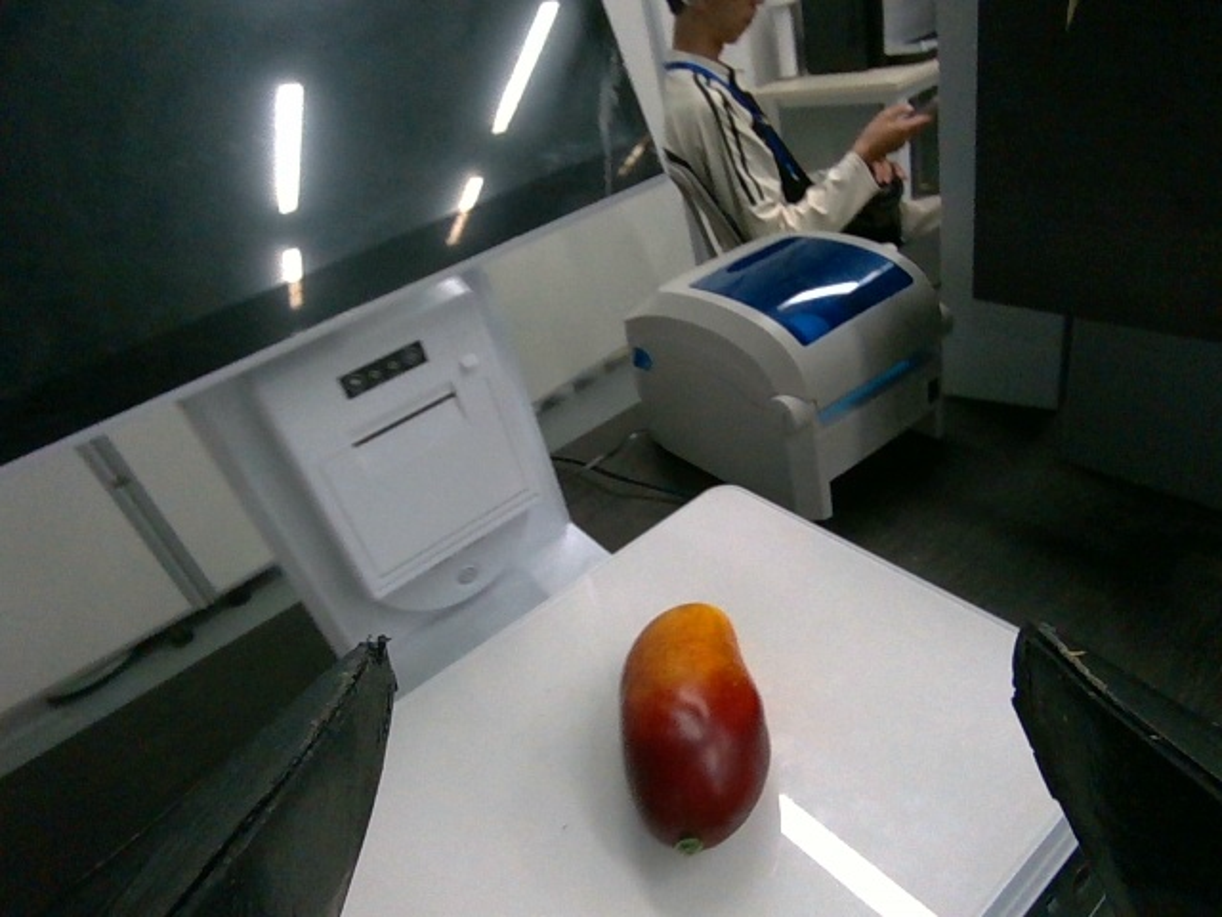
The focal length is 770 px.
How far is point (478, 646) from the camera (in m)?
0.455
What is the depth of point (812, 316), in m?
0.564
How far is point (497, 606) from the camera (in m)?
0.519
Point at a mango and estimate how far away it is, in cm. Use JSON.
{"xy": [695, 725], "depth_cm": 30.9}
